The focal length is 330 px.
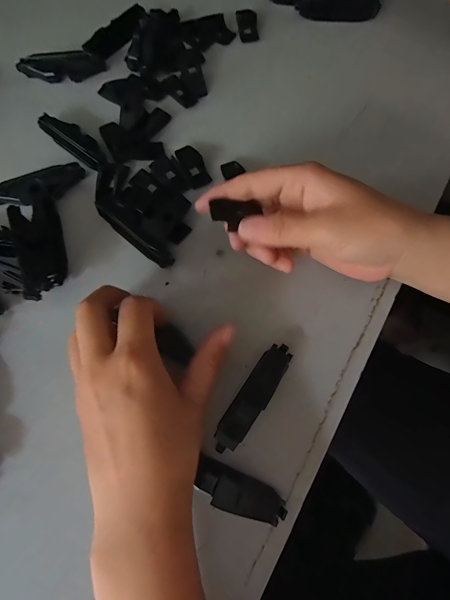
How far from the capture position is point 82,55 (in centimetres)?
30.3

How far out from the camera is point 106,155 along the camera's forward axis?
0.282 metres

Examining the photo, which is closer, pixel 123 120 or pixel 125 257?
pixel 125 257

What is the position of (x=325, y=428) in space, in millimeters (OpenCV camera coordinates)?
(70, 89, 225)

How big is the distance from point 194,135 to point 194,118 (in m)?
0.019

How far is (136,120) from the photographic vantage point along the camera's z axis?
295 mm

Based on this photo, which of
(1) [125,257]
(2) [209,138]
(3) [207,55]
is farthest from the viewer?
(3) [207,55]

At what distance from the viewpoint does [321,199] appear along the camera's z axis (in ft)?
0.658

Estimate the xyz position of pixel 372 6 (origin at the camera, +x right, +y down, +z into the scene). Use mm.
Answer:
(148, -295, 328)

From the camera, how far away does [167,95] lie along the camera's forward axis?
306mm

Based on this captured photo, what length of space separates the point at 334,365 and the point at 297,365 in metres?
0.027

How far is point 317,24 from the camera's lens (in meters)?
0.335

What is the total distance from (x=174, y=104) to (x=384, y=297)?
253 millimetres

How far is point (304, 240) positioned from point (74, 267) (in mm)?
177

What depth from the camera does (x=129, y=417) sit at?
0.549ft

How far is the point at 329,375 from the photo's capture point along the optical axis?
234mm

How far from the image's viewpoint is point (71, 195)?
0.283 m

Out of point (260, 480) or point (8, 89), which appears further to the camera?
point (8, 89)

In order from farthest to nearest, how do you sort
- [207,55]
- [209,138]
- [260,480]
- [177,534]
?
1. [207,55]
2. [209,138]
3. [260,480]
4. [177,534]

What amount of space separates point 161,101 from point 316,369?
276 mm

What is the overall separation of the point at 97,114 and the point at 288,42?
0.205 m

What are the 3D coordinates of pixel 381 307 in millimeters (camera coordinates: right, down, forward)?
(119, 6, 248)

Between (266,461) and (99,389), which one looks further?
(266,461)
